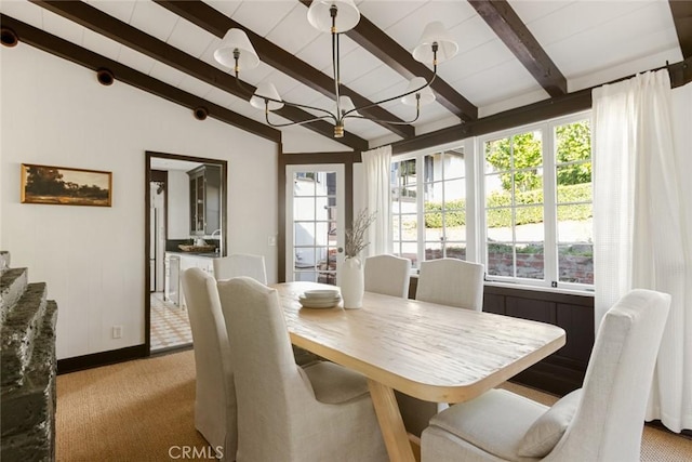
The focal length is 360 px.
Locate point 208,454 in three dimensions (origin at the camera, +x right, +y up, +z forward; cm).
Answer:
(-76, -124, 198)

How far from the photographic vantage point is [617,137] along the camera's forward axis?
2381 millimetres

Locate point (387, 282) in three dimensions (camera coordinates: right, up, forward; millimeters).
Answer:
(322, -401, 2766)

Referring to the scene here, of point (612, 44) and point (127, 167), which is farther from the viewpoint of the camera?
point (127, 167)

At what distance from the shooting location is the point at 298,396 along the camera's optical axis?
54.6 inches

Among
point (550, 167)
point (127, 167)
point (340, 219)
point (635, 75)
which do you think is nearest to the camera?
point (635, 75)

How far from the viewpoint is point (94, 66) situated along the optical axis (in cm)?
328

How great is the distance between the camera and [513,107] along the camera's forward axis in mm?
3061

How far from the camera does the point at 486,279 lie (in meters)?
3.25

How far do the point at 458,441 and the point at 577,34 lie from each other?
8.12 ft

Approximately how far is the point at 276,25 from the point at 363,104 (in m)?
1.14

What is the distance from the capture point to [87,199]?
10.6ft

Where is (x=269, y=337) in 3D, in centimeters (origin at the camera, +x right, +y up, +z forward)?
(-29, -40, 136)

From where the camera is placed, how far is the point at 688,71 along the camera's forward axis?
6.97ft

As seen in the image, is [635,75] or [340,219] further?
[340,219]

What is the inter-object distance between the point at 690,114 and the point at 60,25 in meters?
4.54

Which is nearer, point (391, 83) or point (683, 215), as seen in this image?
point (683, 215)

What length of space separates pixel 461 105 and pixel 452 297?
1810 millimetres

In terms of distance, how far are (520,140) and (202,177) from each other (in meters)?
5.06

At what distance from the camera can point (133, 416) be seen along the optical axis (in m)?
2.38

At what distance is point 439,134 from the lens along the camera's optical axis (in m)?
3.64

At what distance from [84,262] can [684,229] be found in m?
4.53

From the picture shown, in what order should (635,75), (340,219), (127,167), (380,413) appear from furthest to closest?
(340,219), (127,167), (635,75), (380,413)
